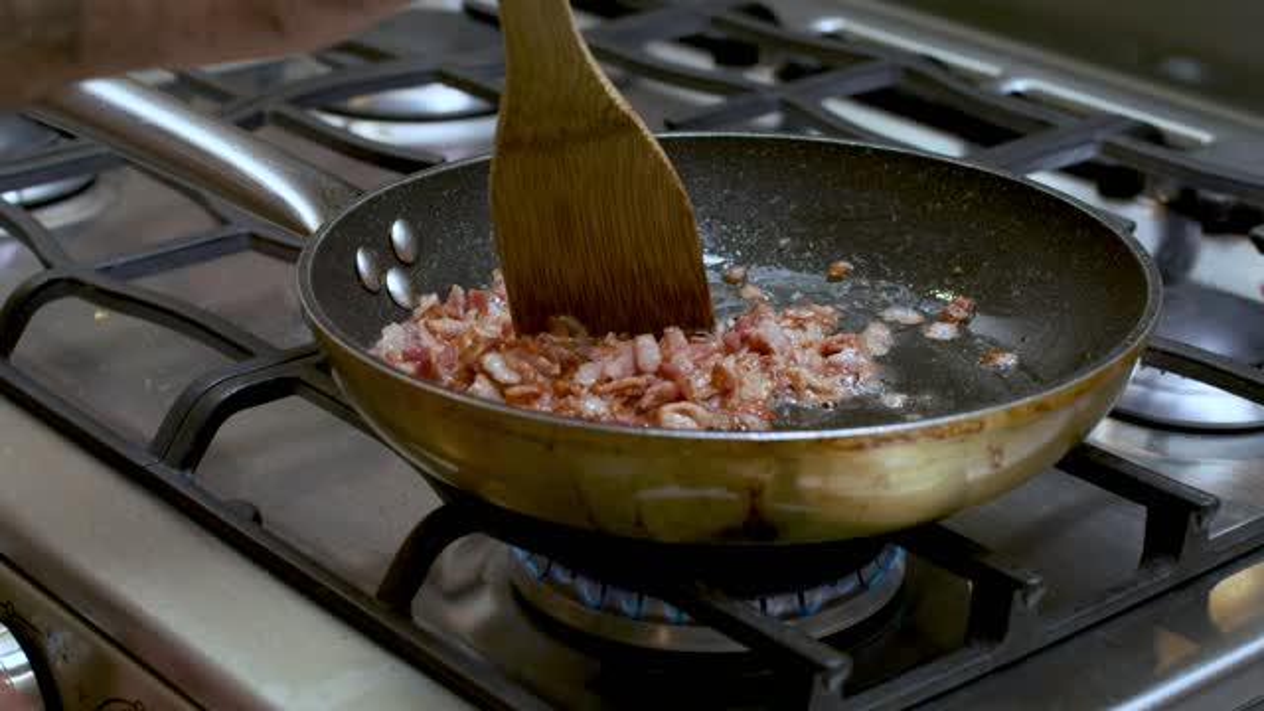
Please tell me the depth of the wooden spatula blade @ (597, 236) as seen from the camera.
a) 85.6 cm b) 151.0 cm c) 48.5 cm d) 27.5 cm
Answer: a) 85.6 cm
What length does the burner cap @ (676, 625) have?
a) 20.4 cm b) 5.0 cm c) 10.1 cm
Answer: c) 10.1 cm
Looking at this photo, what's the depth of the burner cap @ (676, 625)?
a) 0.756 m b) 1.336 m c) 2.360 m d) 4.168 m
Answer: a) 0.756 m
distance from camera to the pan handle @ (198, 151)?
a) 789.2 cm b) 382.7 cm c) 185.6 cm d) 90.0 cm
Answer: d) 90.0 cm
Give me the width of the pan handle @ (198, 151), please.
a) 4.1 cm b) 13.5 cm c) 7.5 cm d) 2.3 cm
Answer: d) 2.3 cm
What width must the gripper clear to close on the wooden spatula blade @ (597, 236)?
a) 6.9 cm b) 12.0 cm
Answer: a) 6.9 cm
